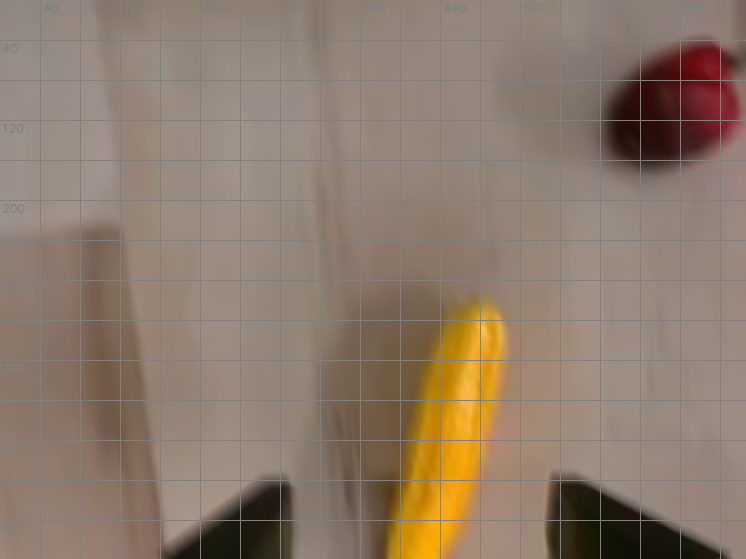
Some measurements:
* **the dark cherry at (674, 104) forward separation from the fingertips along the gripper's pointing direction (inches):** 1.5
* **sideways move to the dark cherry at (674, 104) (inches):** right by 1.7
